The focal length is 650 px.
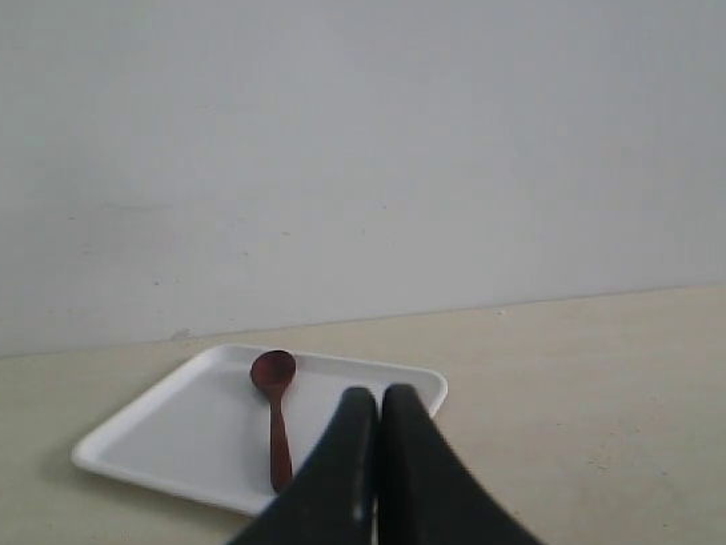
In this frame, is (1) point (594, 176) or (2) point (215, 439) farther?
(1) point (594, 176)

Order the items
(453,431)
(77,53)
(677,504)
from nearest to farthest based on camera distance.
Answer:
1. (677,504)
2. (453,431)
3. (77,53)

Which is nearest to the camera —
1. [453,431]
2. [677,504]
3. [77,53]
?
[677,504]

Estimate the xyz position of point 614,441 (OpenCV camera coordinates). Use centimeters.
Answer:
(18.3, 12.3, 47.7)

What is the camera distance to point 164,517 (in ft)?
1.510

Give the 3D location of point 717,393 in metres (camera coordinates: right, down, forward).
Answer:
(0.280, 0.096, 0.517)

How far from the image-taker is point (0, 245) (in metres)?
0.685

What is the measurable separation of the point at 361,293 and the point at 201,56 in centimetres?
28.1

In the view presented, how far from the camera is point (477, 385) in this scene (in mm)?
566

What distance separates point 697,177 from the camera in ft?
2.130

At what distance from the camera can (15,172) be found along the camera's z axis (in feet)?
2.153

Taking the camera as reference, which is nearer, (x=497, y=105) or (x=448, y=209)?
(x=497, y=105)

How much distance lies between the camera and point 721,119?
2.050 feet

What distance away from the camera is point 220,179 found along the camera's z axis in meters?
0.655

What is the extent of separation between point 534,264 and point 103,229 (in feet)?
1.461

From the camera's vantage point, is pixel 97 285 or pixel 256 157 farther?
pixel 97 285

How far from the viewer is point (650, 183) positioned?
651 millimetres

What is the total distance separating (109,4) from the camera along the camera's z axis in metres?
0.592

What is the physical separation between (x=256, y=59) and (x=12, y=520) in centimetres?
42.0

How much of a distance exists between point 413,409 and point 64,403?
1.965 ft

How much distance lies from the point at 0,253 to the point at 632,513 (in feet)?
2.057

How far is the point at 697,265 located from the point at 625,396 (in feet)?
0.794

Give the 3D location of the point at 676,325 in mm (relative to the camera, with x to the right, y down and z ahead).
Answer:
(300, 51, 627)
